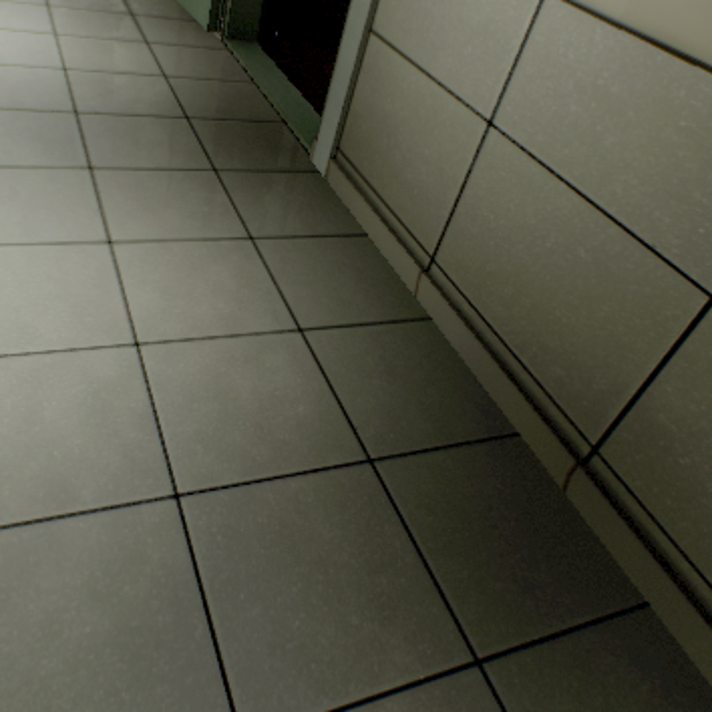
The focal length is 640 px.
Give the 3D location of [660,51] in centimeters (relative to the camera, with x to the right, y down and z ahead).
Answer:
(65, -66, 142)

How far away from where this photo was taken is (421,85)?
2.14 meters

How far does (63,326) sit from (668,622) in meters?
1.64

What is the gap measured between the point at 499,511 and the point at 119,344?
3.55ft

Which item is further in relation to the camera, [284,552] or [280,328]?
[280,328]

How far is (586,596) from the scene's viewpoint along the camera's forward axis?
1.58m

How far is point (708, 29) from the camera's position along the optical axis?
1.28m

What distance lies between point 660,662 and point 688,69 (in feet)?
4.10

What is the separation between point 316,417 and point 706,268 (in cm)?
95

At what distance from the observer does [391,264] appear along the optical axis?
7.84 feet

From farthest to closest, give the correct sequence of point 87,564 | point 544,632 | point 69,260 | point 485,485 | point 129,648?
point 69,260, point 485,485, point 544,632, point 87,564, point 129,648

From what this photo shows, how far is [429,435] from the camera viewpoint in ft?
5.93

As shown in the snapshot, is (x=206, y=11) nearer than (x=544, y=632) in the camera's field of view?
No

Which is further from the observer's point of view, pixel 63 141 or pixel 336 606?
pixel 63 141

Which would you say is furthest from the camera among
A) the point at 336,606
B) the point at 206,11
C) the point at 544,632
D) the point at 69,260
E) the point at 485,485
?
the point at 206,11

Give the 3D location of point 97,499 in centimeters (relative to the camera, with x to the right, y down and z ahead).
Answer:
(-57, 31, 137)

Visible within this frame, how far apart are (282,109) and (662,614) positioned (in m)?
2.63

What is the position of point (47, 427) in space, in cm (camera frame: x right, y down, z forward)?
(-73, 17, 146)

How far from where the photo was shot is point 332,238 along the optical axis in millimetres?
2424

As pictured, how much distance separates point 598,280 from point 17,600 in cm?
145

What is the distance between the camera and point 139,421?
1.55 metres

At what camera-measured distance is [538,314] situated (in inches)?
71.8

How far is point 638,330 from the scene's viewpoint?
1563mm
